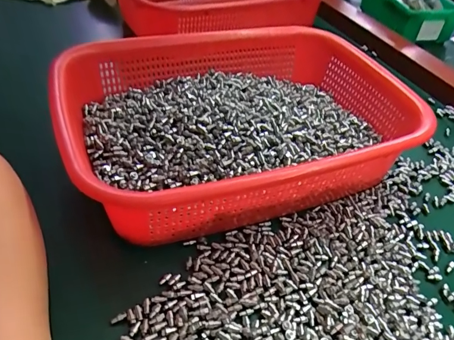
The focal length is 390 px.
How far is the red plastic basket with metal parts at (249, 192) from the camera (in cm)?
34.6
